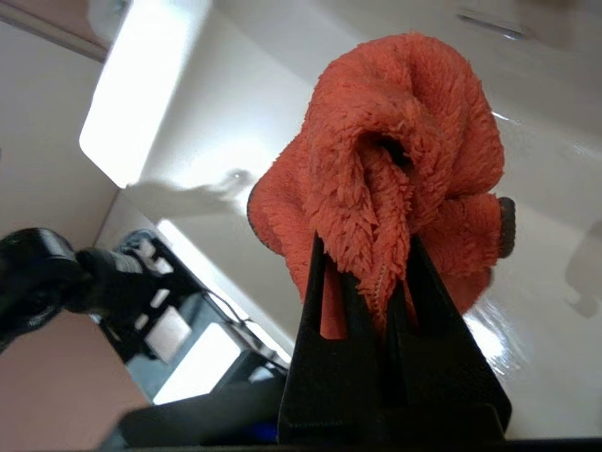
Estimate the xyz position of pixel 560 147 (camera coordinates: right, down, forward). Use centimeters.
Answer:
(21.9, -6.7, 32.3)

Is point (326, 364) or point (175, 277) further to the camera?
point (175, 277)

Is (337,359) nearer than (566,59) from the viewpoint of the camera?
Yes

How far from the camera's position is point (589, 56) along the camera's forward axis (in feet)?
0.80

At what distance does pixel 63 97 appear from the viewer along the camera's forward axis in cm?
130.6

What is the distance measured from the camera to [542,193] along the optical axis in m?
0.34

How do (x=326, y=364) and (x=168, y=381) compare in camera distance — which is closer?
(x=326, y=364)

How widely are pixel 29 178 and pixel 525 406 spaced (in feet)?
4.85

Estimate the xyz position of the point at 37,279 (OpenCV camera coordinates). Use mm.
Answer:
(-269, 55, 433)

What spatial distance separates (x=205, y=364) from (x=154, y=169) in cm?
24.6

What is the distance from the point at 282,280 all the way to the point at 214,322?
121mm

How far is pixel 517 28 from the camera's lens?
0.27 m

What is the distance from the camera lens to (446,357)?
0.07m

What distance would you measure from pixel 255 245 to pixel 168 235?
0.11m

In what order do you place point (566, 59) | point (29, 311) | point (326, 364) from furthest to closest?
point (29, 311)
point (566, 59)
point (326, 364)

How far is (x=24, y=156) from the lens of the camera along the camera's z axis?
4.270ft

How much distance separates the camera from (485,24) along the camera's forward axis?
29.1 centimetres

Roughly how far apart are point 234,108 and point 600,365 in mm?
455

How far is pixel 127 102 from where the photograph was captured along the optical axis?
2.053ft

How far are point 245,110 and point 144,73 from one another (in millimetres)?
206

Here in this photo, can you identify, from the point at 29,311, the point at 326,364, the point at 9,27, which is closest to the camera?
the point at 326,364

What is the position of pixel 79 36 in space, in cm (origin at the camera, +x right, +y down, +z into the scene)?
(-66.5, -57.1, 127.1)

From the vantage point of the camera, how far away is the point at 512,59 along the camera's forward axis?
0.30 metres
